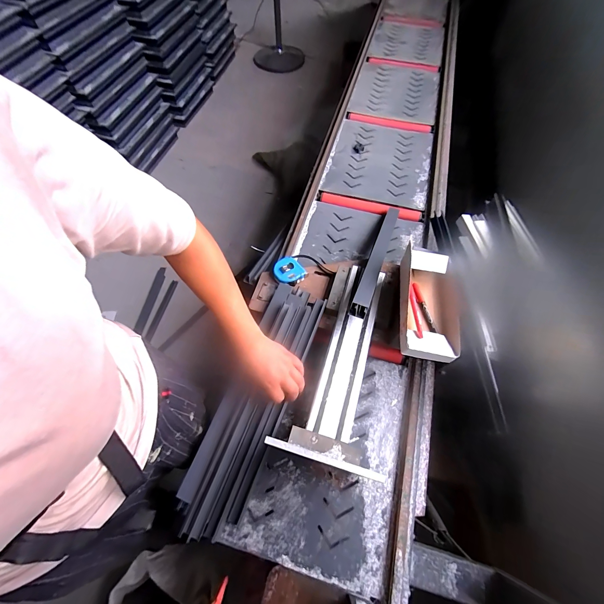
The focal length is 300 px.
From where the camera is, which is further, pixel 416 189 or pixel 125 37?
pixel 125 37

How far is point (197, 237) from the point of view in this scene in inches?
16.19

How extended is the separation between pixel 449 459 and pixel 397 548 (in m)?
0.448

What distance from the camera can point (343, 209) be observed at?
0.896 meters

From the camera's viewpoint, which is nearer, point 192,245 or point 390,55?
point 192,245

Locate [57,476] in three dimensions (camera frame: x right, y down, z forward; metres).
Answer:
(-0.189, 0.135, 0.230)

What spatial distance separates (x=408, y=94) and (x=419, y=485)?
136.4 centimetres

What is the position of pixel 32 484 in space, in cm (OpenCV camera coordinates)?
(-19.2, 13.0, 21.1)

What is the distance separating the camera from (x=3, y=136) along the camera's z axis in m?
0.165

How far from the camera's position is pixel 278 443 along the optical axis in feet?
1.463

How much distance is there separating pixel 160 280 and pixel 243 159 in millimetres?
1092

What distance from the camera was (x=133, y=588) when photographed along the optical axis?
82.7 cm

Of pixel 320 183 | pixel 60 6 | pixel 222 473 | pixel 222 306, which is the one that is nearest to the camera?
pixel 222 306

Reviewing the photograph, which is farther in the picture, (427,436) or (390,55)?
(390,55)

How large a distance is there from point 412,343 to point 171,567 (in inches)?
34.97

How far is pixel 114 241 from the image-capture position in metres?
0.294

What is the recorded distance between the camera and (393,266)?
0.744m

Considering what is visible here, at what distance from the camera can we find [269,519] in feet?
1.759

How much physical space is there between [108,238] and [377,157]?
3.189ft

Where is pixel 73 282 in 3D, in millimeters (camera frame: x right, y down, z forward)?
(-172, -15, 223)

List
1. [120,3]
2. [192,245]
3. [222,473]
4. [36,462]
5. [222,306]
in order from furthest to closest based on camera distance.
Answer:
[120,3], [222,473], [222,306], [192,245], [36,462]

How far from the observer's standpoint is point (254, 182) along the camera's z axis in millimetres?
1969

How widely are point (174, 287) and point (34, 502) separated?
1.414 meters
